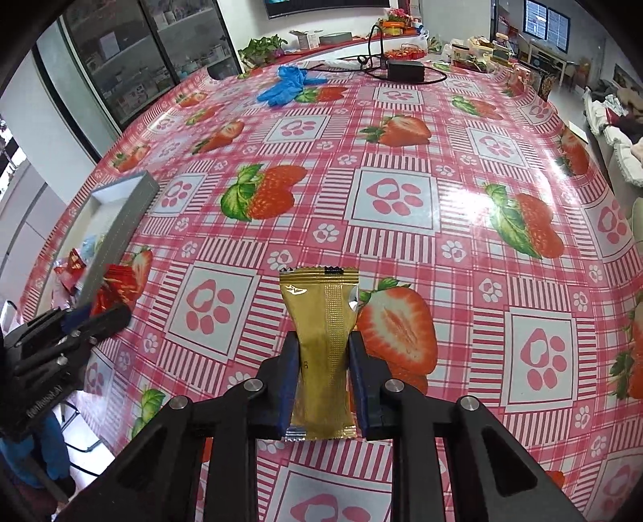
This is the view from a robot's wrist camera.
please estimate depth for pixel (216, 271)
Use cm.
Maybe 18.8 centimeters.
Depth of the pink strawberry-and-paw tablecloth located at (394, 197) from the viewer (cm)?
I'd estimate 19.3 centimeters.
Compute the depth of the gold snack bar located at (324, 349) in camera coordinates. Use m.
0.105 meters from the camera.
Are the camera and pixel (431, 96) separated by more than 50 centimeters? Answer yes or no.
no
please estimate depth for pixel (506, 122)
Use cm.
That's 23.7 centimeters.
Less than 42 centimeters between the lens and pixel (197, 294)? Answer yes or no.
yes
